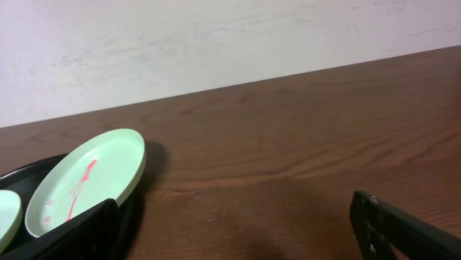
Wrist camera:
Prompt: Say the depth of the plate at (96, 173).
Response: 37.4 centimetres

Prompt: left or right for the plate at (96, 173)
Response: Left

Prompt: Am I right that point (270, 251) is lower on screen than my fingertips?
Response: Yes

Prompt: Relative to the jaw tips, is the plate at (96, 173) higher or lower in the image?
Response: Higher

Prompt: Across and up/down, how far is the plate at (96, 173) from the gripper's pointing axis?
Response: Left: 21.4 centimetres; down: 14.9 centimetres

